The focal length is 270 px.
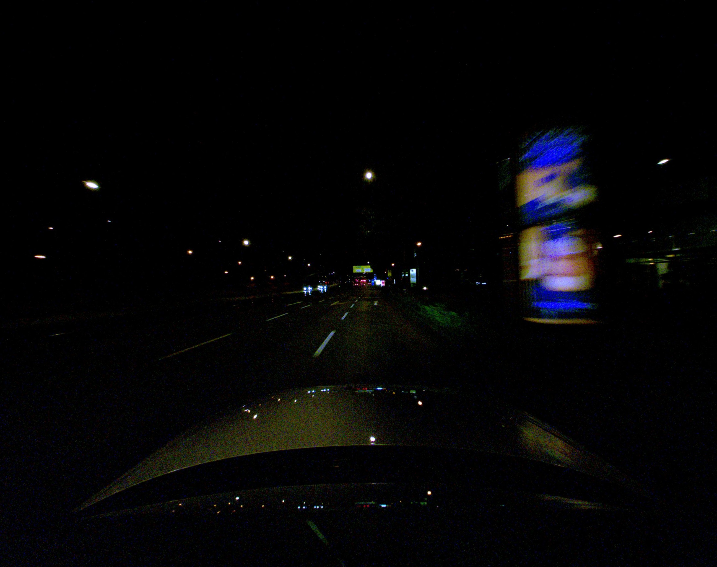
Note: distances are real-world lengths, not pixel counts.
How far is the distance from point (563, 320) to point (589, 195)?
87.8 inches

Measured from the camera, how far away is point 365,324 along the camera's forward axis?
10.2 m

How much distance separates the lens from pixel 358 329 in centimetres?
910

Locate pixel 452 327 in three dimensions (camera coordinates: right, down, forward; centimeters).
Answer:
(268, 134, 804)

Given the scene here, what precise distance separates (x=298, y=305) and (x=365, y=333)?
40.6ft

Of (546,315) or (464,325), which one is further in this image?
(464,325)

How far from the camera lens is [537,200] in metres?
4.82

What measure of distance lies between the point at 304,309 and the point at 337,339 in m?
9.43

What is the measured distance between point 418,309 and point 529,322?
894 cm

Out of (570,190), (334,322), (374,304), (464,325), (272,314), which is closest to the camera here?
(570,190)

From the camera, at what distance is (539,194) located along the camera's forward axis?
4777 mm

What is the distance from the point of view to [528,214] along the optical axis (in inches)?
193

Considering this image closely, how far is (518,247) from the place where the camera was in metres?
5.03

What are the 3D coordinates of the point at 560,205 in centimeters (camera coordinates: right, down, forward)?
(339, -129, 462)

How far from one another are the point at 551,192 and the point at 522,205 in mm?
465

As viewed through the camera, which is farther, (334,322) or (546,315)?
(334,322)

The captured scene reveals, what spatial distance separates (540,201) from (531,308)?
6.23 ft

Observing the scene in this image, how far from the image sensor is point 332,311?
1521cm

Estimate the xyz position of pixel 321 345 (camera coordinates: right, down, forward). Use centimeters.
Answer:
(-105, 157, 671)

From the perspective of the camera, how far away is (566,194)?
4596 mm

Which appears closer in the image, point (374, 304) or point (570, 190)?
point (570, 190)

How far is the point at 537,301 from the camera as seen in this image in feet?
15.8

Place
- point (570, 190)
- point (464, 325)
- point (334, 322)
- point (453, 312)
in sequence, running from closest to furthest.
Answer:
point (570, 190) → point (464, 325) → point (453, 312) → point (334, 322)
